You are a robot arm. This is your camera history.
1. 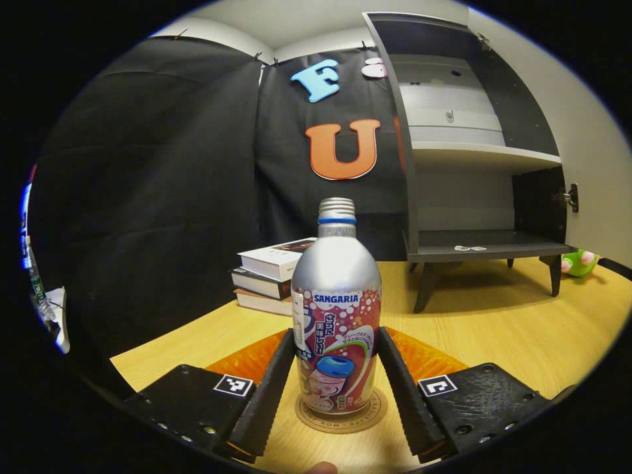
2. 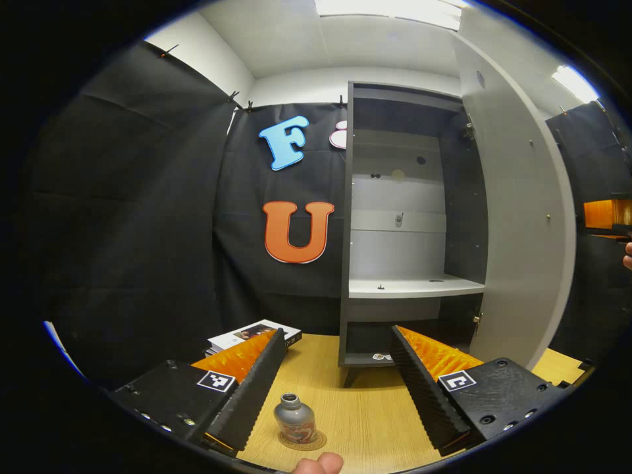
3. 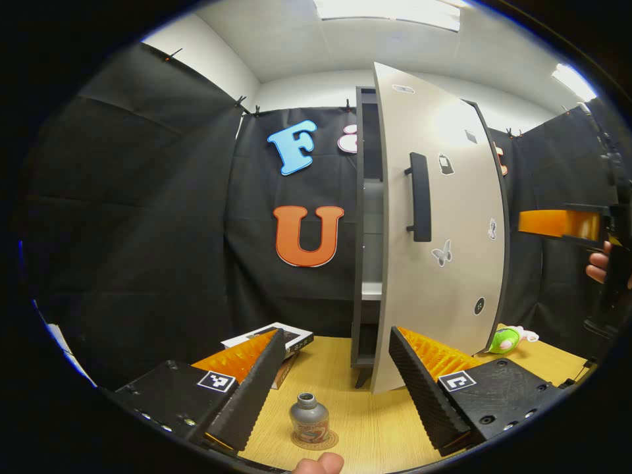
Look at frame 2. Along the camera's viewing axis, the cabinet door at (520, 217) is 26.1 cm out.
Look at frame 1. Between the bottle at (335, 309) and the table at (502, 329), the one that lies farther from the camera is the table.
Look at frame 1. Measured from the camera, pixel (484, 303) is 29.8 cm away.
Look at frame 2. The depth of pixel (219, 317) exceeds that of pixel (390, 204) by 15.5 cm.
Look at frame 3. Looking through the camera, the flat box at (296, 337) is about 55.5 cm away.
